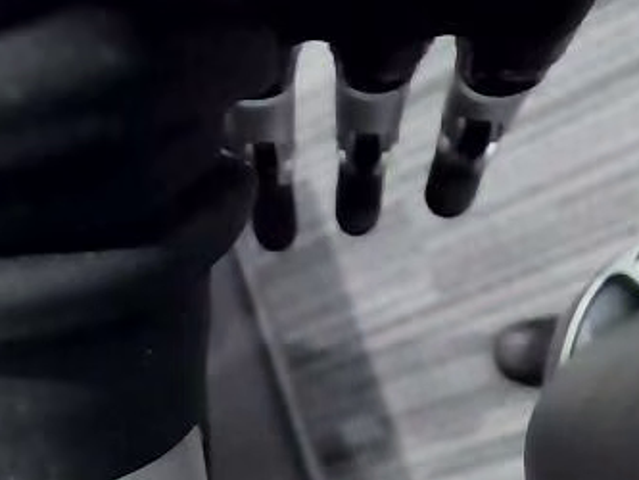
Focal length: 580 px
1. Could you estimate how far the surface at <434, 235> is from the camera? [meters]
0.594 m from the camera.
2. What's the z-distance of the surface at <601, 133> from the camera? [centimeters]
Estimated at 54.8 cm.
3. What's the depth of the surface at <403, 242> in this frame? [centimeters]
It's 60.5 cm away.
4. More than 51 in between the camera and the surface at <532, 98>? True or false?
false
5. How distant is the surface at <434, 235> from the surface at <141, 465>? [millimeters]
Roughly 552 mm.
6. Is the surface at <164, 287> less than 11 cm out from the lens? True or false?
true
